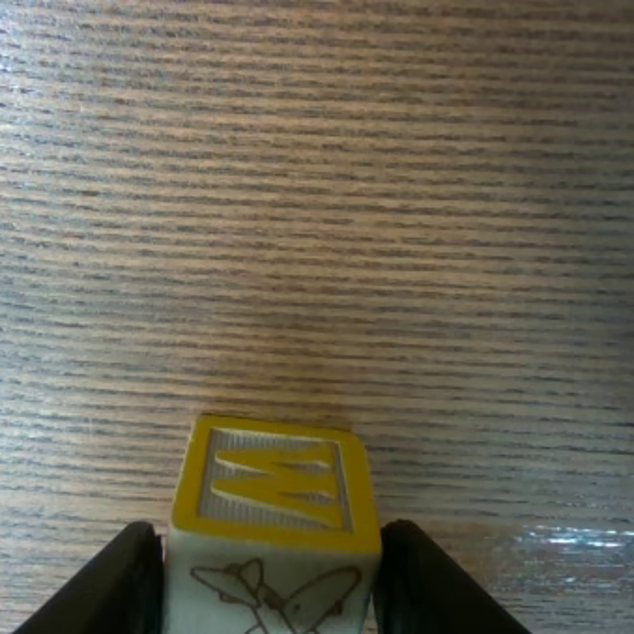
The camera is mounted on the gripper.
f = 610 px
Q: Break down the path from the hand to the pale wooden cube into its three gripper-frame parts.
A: Right 0 millimetres, up 10 millimetres and back 8 millimetres
